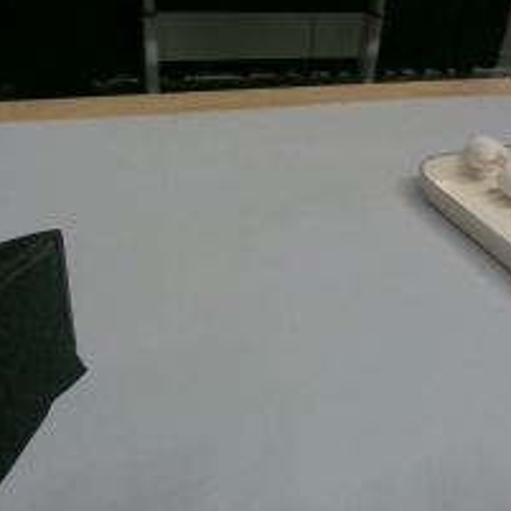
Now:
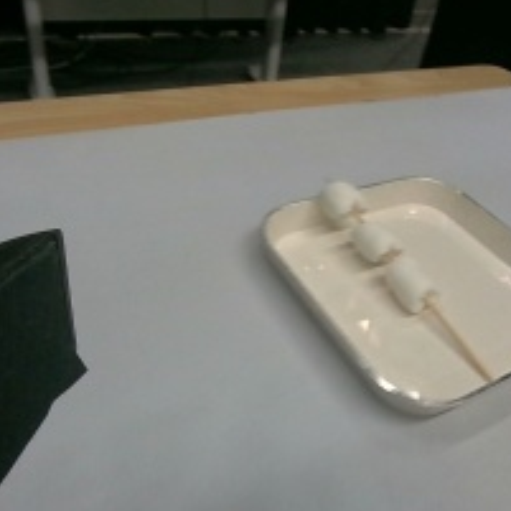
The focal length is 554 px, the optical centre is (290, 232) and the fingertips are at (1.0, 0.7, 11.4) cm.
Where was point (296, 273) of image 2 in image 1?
[456, 200]
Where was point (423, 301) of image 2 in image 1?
out of view
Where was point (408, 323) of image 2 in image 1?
out of view
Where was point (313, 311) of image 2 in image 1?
[474, 230]
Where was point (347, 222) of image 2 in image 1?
[492, 168]
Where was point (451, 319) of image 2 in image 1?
out of view
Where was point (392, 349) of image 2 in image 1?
out of view
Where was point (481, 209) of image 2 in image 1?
out of view
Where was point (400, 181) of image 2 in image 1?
out of view
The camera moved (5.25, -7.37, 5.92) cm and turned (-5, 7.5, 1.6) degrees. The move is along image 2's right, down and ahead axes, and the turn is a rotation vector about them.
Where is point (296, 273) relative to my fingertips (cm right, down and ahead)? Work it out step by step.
In image 1: (456, 200)
Lens distortion: small
Without the rotation = (456, 200) rotated by (5, -7.5, -1.6) degrees = (379, 149)
Disparity in y = 149 - 273 = -124 px
Pixels from centre = 149 - 232 = -83 px
Depth = (focal length * move down - pixels from centre * move ahead) / disparity = (554 * (-7.37) - (-83) * 5.92) / (-124) = (-4082.98 - (-491.36)) / (-124) = -3591.62 / (-124) = 29.0 cm
Right of the camera = (x - centre x) * depth / focal length = (296 - 290) * 29.0 / 554 = 0.3 cm
Down from the camera = (y - centre y) * depth / focal length = (273 - 232) * 29.0 / 554 = 2.1 cm
From the fingertips = (right, down, depth) - fingertips = (0.3, 2.1, 29.0) - (1.0, 0.7, 11.4) = (-0.7, 1.4, 17.6) cm
Between the fingers? no
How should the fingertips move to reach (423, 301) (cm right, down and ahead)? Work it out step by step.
In image 1: out of view, so can't triangulate
Estimated depth ~ 29.5 cm
Right of the camera = (x - centre x) * depth / focal length = (423 - 290) * 29.5 / 554 = 7.1 cm
Down from the camera = (y - centre y) * depth / focal length = (301 - 232) * 29.5 / 554 = 3.7 cm
From the fingertips = (right, down, depth) - fingertips = (7.1, 3.7, 29.5) - (1.0, 0.7, 11.4) = (6.1, 3.0, 18.1) cm
Between the fingers? no
